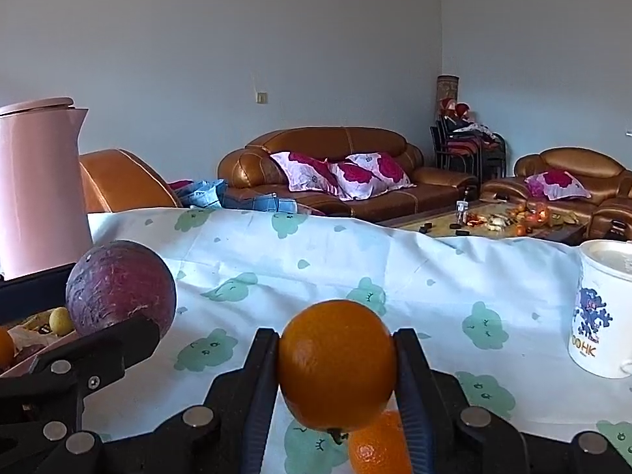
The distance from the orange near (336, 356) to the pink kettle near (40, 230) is 0.448 metres.
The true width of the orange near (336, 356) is 0.034 metres.
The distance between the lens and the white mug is 0.241 metres.
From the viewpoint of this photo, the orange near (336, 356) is 0.103 metres away.
